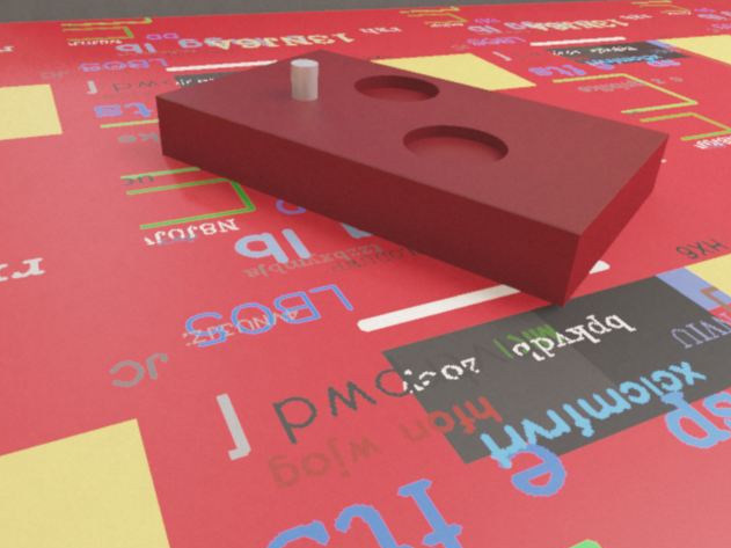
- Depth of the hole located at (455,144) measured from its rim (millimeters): 5 millimeters
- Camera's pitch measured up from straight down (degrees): 57°
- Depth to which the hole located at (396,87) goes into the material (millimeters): 6 millimeters
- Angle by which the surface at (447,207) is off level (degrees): 90°
